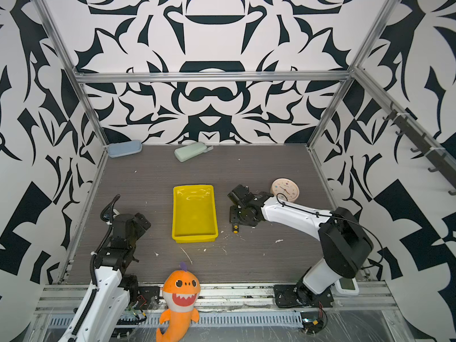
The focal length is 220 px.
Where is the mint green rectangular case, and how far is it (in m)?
(183, 154), 1.164 m
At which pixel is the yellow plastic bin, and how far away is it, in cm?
(194, 220), 93.8 cm
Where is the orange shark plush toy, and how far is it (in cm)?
(181, 289), 69.6 cm
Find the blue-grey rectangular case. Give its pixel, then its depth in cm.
(119, 149), 119.0 cm
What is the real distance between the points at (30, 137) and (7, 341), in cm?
61.7
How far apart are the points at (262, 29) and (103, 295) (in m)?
0.997
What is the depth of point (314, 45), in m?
0.868
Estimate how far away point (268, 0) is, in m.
0.760
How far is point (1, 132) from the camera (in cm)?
61.2
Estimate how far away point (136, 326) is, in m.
0.700
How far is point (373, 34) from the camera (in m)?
0.814
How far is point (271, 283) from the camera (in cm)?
78.6
